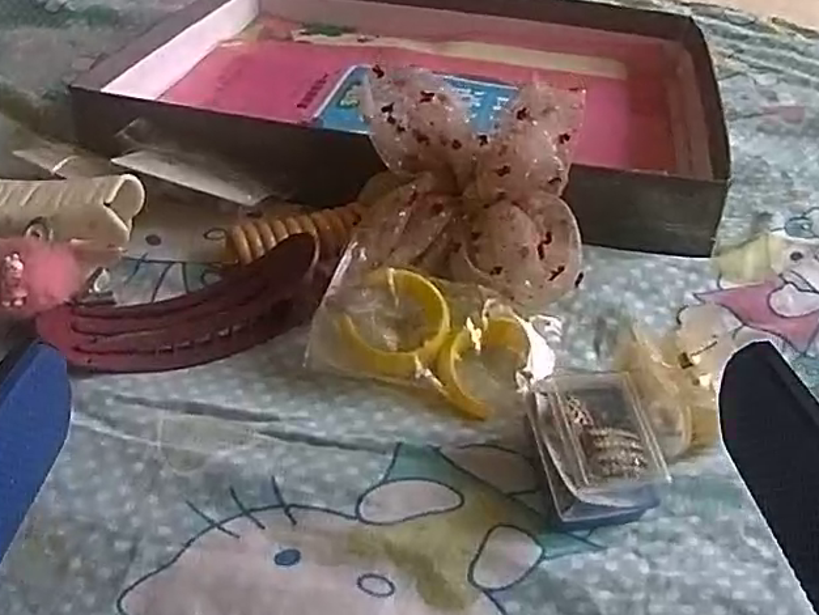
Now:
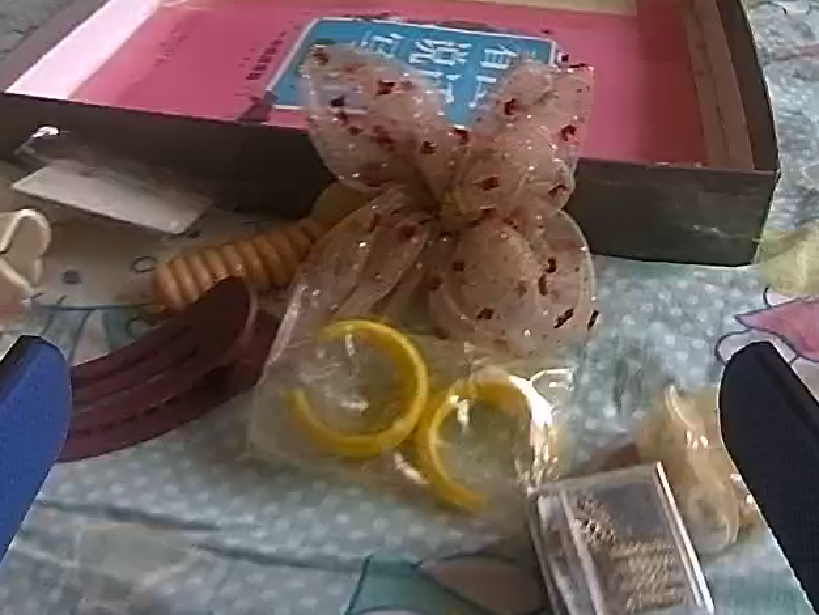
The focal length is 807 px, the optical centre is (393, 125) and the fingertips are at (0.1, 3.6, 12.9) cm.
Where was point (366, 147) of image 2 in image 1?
[408, 142]
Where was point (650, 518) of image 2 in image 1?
[621, 412]
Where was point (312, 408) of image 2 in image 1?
[358, 331]
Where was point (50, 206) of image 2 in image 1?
[144, 177]
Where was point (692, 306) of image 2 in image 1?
[658, 283]
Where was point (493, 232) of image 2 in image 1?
[503, 211]
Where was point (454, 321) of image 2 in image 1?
[471, 274]
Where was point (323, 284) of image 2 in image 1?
[370, 243]
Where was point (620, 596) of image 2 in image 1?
[599, 463]
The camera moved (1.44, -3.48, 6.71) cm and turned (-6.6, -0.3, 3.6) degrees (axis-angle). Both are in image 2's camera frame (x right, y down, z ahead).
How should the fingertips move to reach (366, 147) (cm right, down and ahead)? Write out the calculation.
Match in image 1: (408, 142)
Lens distortion: small
With the camera's turn undone = (408, 142) rotated by (6.6, 0.3, -3.6) degrees = (410, 48)
Parallax in y = 48 - 147 = -99 px
Pixels from centre = 48 - 125 = -77 px
Depth = (focal length * move down - pixels from centre * move ahead) / parallax = (807 * (-3.48) - (-77) * 6.71) / (-99) = (-2808.36 - (-516.67)) / (-99) = -2291.69 / (-99) = 23.1 cm
Right of the camera = (x - centre x) * depth / focal length = (366 - 393) * 23.1 / 807 = -0.8 cm
Down from the camera = (y - centre y) * depth / focal length = (147 - 125) * 23.1 / 807 = 0.6 cm
From the fingertips = (right, down, depth) - fingertips = (-0.8, 0.6, 23.1) - (0.1, 3.6, 12.9) = (-0.9, -3.0, 10.2) cm
Between the fingers? no
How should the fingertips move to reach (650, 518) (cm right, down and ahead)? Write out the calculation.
Match in image 1: (621, 412)
Lens distortion: too large to triangulate
Depth ~ 16.2 cm
Right of the camera ~ 5.9 cm
Down from the camera ~ 9.0 cm
From the fingertips = (right, down, depth) - fingertips = (5.9, 9.0, 16.2) - (0.1, 3.6, 12.9) = (5.8, 5.4, 3.3) cm
Between the fingers? no
